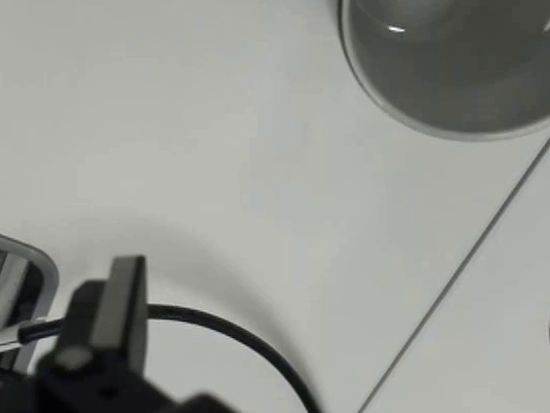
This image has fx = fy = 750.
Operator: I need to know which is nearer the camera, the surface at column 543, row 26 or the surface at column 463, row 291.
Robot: Looks like the surface at column 543, row 26.
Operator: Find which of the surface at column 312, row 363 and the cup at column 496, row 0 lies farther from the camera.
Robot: The surface at column 312, row 363 lies farther out.
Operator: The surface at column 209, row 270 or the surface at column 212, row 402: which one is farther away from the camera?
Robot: The surface at column 209, row 270 is further.
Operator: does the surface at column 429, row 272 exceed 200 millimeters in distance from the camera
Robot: yep
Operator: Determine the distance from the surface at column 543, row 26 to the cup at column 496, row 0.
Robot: I'd say 41 millimeters.
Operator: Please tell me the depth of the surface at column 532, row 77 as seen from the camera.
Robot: Around 243 millimeters.
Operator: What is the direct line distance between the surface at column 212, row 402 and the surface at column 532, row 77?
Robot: Somewhere around 182 millimeters.
